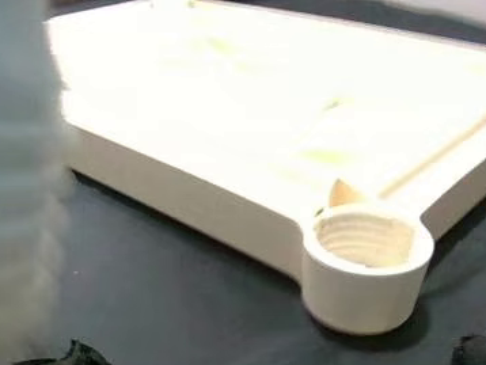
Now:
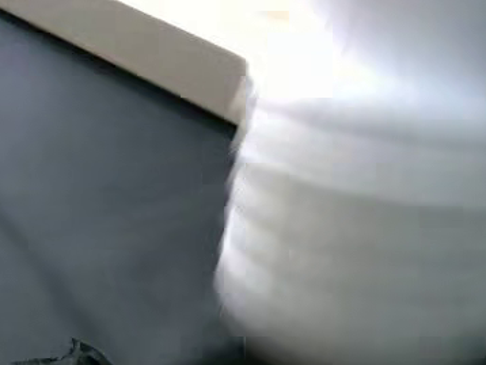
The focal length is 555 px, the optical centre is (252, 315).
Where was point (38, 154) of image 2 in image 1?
[109, 310]
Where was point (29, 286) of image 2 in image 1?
out of view
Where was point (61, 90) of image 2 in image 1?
[134, 234]
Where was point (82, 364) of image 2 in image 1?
on the gripper
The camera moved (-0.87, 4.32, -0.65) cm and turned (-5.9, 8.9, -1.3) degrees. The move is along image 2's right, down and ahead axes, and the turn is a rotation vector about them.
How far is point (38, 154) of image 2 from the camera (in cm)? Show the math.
In image 1: (109, 310)
Lens distortion: small
Without the rotation = (109, 310) rotated by (5.9, -8.9, 1.3) degrees = (12, 246)
Parallax in y = 246 − 154 = 92 px
Pixels from centre = 246 − 315 = -69 px
Depth = (focal length × move down − pixels from centre × move ahead) / parallax = (555 × 4.32 − (-69) × (-0.65)) / 92 = (2397.6 − 44.85) / 92 = 2352.75 / 92 = 25.6 cm
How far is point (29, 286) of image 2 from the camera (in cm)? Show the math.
In image 1: out of view, so can't triangulate
Estimated depth ≈ 19.0 cm
